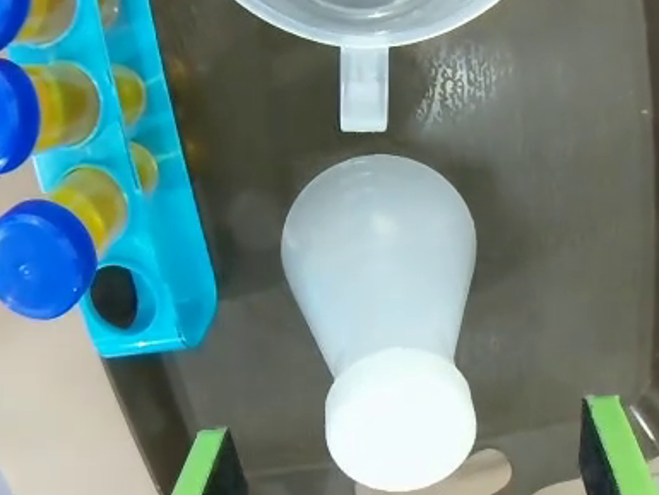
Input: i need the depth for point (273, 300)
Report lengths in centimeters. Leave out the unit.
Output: 29.0
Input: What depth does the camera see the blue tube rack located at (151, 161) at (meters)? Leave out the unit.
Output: 0.229
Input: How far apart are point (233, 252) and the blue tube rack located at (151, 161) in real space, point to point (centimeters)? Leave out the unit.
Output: 6.8
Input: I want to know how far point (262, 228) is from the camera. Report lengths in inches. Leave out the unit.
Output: 10.9
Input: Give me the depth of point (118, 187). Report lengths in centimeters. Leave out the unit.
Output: 21.4
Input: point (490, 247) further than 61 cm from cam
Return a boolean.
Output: false
